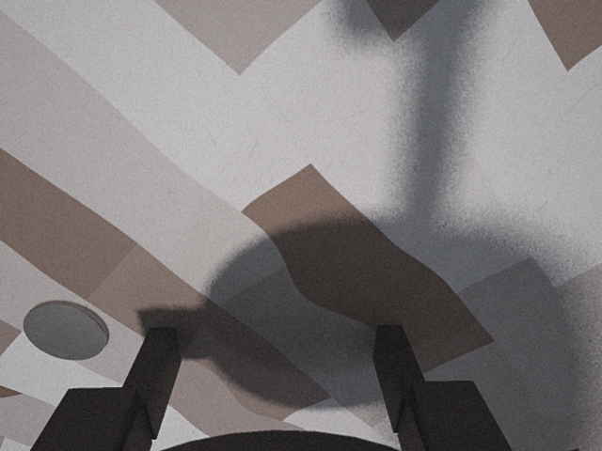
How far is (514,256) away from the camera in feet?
0.35

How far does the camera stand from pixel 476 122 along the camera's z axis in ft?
0.28

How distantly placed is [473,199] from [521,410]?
105 millimetres

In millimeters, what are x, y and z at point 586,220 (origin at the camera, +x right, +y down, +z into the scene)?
(82, -1, 101)

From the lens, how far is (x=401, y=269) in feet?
0.35

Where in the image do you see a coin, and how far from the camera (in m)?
(65, 330), 0.112 m

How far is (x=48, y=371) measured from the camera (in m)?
0.12

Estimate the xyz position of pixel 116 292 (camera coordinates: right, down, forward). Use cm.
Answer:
(-5.7, 2.1, 10.8)

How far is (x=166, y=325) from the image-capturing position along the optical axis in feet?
0.38

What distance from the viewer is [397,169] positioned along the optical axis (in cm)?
9.1

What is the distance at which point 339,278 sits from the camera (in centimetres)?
10.8

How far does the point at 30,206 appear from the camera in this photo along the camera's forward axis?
0.305ft
